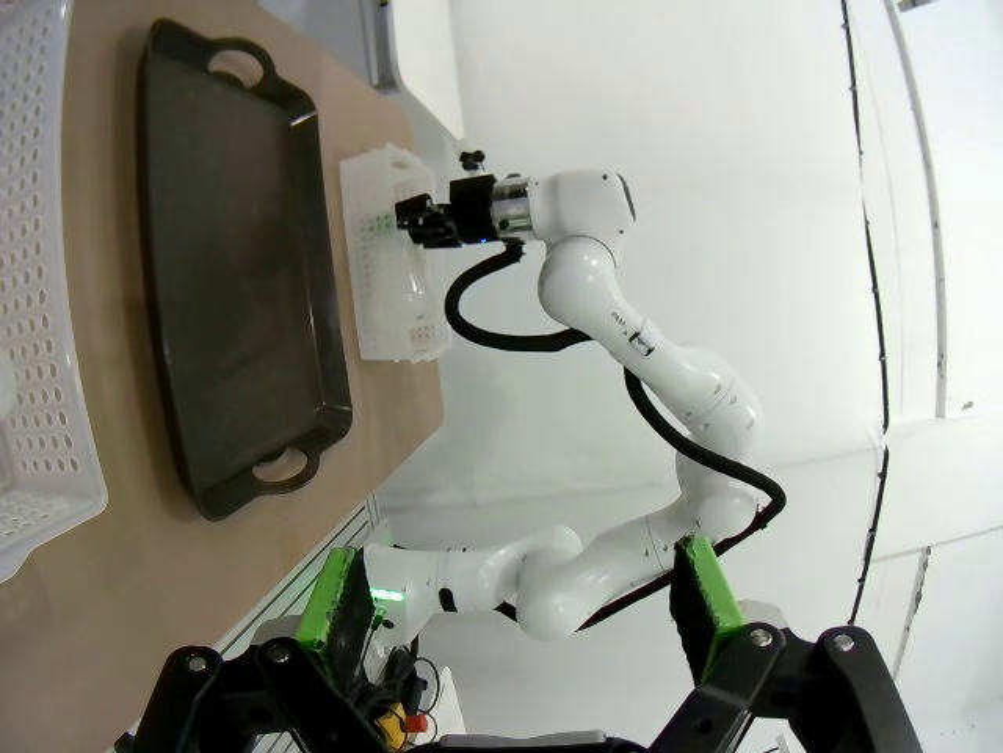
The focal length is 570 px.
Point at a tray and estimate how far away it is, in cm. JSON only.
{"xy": [238, 265], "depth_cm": 47.1}
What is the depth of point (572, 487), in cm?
179.0
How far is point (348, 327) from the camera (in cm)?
69.4
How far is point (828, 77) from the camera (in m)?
1.361
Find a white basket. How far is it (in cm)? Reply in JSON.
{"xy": [398, 286], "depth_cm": 71.0}
